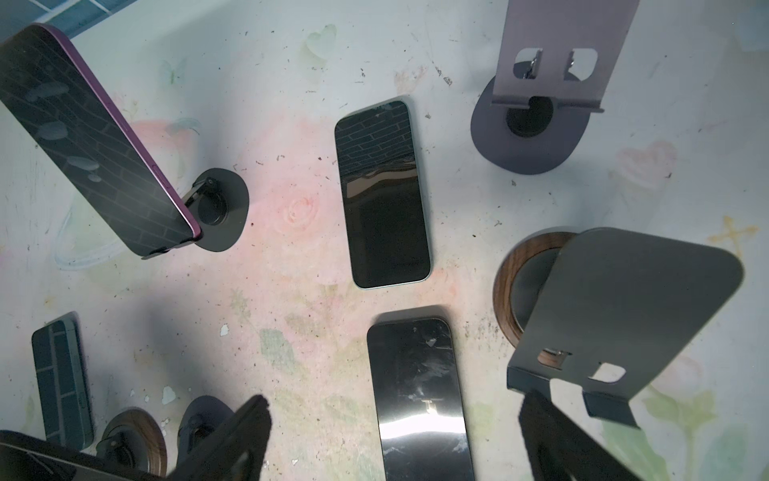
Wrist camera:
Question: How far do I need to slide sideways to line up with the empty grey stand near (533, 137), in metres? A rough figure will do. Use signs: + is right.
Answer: +0.12

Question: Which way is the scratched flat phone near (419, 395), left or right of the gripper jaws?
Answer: right

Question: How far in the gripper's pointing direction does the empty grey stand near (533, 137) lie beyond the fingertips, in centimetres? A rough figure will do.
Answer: 17

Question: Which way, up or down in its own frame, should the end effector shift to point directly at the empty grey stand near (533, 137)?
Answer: up

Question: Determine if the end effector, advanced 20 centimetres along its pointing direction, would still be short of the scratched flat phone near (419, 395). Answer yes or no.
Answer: No

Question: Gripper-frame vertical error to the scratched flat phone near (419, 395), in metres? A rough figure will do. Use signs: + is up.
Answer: -0.11

